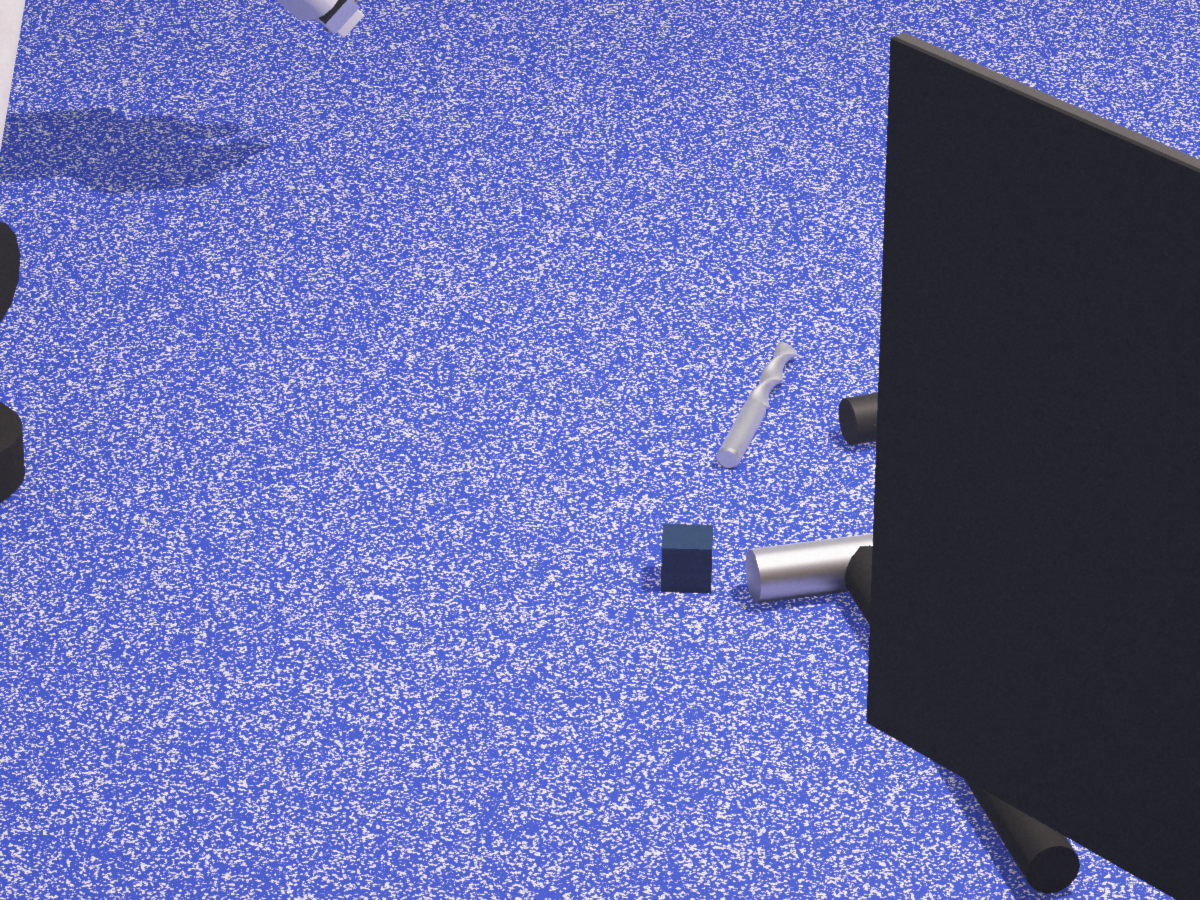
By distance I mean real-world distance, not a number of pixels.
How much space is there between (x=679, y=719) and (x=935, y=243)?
1.254 ft

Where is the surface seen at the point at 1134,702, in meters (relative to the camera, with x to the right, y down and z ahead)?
(0.216, 0.102, 1.940)

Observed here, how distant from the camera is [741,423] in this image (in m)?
2.483

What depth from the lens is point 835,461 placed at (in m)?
2.473

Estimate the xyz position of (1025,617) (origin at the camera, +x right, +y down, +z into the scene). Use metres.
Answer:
(0.175, 0.069, 1.975)

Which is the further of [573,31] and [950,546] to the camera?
[573,31]

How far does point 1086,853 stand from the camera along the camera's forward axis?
84.61 inches

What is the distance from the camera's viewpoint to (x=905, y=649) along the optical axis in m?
2.043

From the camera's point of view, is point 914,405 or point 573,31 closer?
point 914,405

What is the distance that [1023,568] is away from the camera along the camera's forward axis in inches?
77.43

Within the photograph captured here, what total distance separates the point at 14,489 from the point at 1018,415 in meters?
0.679

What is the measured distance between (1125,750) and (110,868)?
473 millimetres

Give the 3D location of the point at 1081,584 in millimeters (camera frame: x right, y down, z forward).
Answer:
(195, 54, 1942)

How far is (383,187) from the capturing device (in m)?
2.762

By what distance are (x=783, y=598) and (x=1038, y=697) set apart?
14.47 inches

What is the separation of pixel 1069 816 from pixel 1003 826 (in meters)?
0.145

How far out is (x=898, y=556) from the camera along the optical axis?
202.6 centimetres

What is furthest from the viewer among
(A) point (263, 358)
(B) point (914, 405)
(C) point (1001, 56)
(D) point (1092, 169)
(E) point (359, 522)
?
(C) point (1001, 56)

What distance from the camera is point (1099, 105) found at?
2.867m

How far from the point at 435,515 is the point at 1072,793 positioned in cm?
52.6

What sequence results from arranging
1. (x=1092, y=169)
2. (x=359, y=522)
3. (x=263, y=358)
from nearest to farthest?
(x=1092, y=169) → (x=359, y=522) → (x=263, y=358)

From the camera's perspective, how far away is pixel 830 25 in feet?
9.750

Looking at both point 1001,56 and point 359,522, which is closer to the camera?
point 359,522
